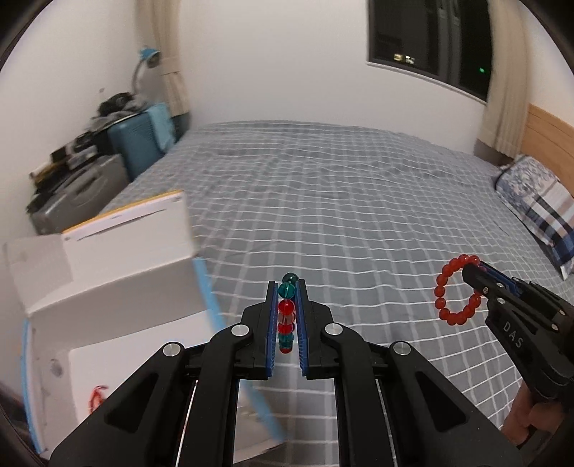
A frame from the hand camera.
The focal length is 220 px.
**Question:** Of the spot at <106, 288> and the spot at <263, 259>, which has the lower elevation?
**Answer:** The spot at <263, 259>.

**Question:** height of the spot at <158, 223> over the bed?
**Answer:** About 47mm.

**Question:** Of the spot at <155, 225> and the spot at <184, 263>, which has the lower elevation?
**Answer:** The spot at <155, 225>.

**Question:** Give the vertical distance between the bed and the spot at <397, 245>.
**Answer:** About 0mm.

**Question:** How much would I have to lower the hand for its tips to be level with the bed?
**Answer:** About 194mm.

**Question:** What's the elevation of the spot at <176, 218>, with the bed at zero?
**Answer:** About 44mm.

